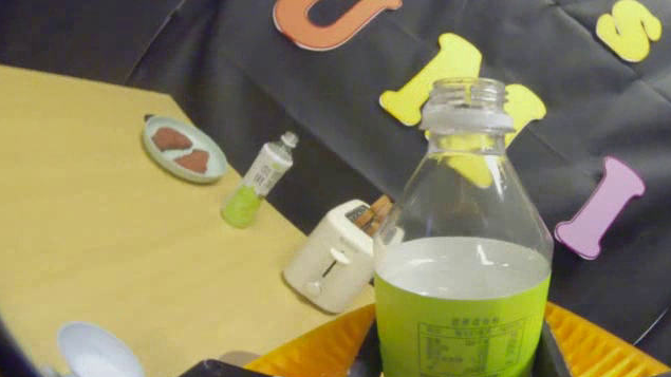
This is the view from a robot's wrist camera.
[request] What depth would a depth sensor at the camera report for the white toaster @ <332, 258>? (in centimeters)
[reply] About 55.1 cm from the camera.
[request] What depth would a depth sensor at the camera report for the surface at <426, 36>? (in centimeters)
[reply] About 78.6 cm from the camera.
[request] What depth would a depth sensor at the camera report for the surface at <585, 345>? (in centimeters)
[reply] About 7.8 cm from the camera.
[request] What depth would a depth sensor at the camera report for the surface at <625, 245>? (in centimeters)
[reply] About 65.5 cm from the camera.
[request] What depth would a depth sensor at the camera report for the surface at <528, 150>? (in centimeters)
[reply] About 73.8 cm from the camera.
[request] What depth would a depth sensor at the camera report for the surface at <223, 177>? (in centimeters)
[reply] About 83.0 cm from the camera.
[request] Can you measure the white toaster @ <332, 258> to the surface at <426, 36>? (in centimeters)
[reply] My estimate is 66.8 cm.
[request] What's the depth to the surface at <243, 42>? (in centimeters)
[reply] Approximately 89.9 cm.
